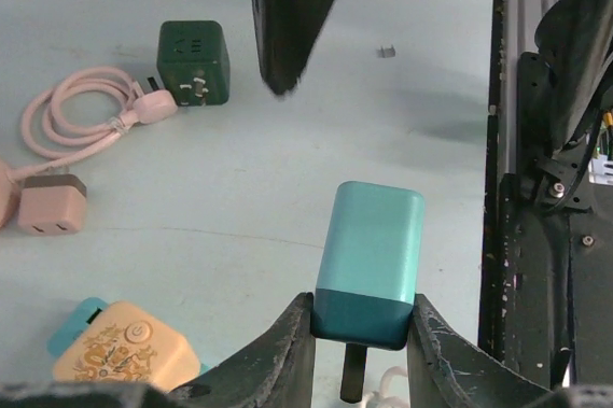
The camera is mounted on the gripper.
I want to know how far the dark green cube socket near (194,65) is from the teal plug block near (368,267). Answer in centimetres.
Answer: 37 centimetres.
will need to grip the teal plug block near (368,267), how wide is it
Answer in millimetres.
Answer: 25 millimetres.
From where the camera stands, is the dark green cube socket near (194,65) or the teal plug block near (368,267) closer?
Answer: The teal plug block.
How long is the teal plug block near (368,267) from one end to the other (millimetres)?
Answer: 44 millimetres.
